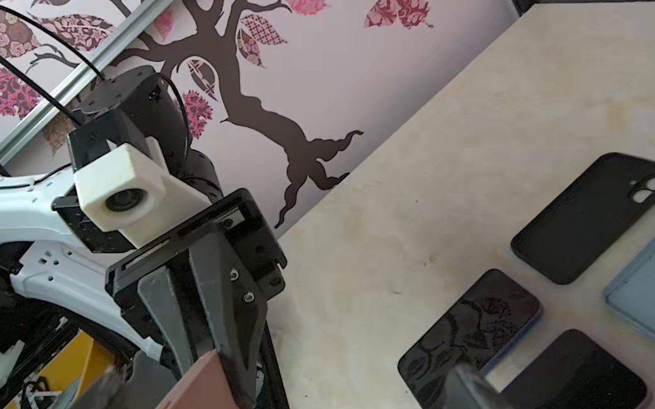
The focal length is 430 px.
[request] how about the surface at (489, 142), is it farther than 0.4 metres from the camera
Return JSON.
[reply] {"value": true}
[request] how about the surface at (136, 218), is it farther than 0.4 metres from the camera
Return JSON.
[reply] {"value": false}
[request] how about the surface at (615, 380), is it farther than 0.7 metres from the camera
Return JSON.
[reply] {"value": false}
[request] how about the surface at (238, 24), is it farther than 0.32 metres from the camera
Return JSON.
[reply] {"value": true}
[request] how about the surface at (535, 230), is it farther than 0.8 metres from the camera
Return JSON.
[reply] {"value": false}
